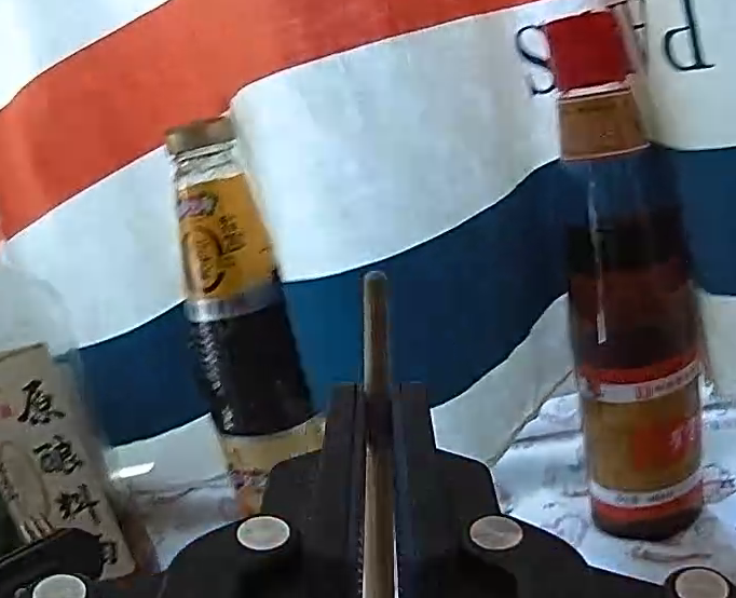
In this image, the point at (x=177, y=39) is behind the point at (x=318, y=517) by roughly 206mm.
In this image, the point at (x=191, y=130) is behind the point at (x=646, y=44) by roughly 37mm.
The direct distance between the point at (x=191, y=130) and the point at (x=455, y=5) works out to 129mm.
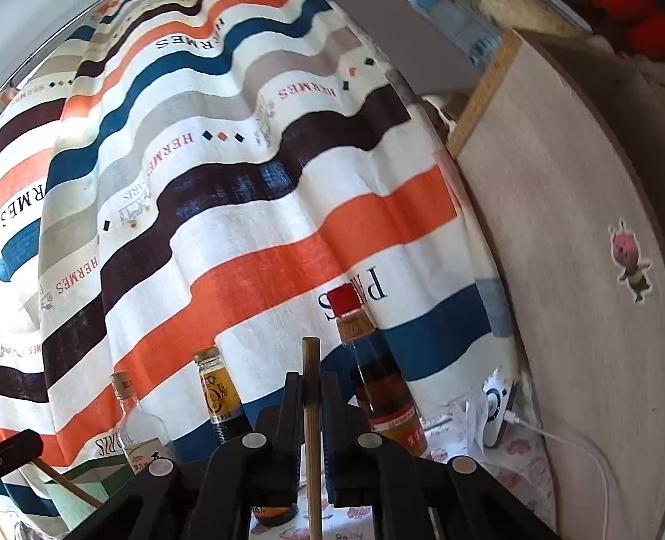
In this image, the point at (x=107, y=268) is behind the point at (x=544, y=314) by roughly 119mm.
The direct distance between the point at (x=423, y=93) and the point at (x=131, y=421) works out to 541mm.
